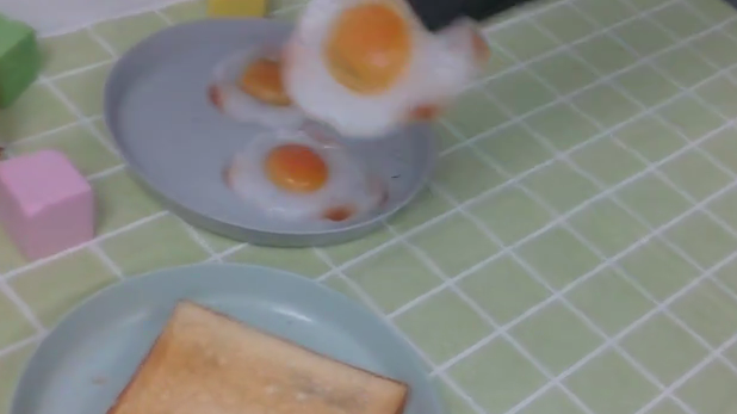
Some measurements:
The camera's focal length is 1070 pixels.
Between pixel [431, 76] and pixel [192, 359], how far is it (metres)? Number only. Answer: 0.170
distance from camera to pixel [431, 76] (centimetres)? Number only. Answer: 48.7
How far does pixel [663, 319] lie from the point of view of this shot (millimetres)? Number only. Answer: 628
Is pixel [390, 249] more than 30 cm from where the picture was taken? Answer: Yep.
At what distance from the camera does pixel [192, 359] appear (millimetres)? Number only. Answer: 500
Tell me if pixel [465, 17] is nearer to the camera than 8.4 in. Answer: Nope.
